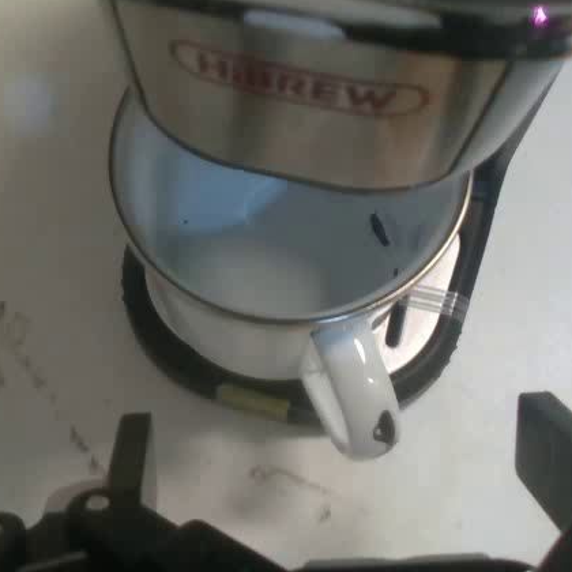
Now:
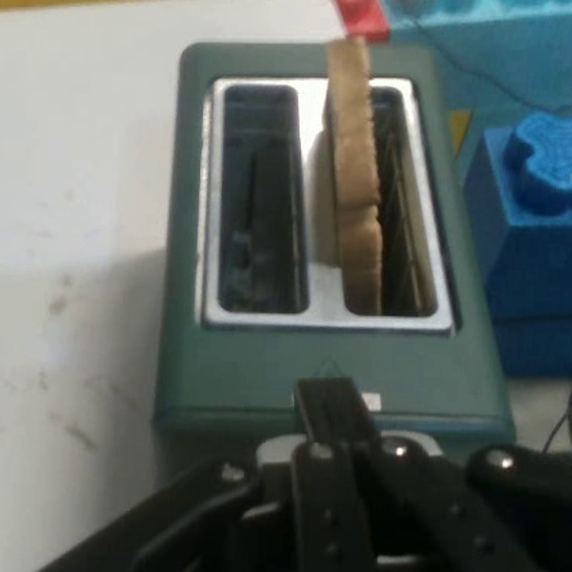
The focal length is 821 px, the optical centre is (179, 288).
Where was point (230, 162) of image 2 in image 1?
out of view
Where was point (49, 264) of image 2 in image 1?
out of view
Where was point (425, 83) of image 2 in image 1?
out of view
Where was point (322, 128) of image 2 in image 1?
out of view
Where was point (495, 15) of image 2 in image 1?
out of view
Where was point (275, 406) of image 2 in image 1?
out of view
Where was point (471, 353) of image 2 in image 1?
out of view
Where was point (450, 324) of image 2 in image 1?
out of view
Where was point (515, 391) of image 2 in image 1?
out of view
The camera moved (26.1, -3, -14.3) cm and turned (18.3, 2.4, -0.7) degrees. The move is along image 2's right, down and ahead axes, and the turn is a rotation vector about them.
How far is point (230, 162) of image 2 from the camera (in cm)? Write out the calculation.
Match in image 1: out of view, so can't triangulate
Estimated depth ≈ 41.8 cm
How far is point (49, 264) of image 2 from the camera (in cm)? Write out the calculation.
Match in image 1: out of view, so can't triangulate
Estimated depth ≈ 52.4 cm
